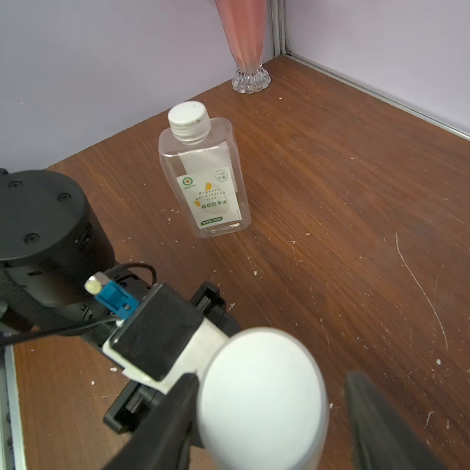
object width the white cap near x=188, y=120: 3.9 cm.
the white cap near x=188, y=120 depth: 25.7 cm.
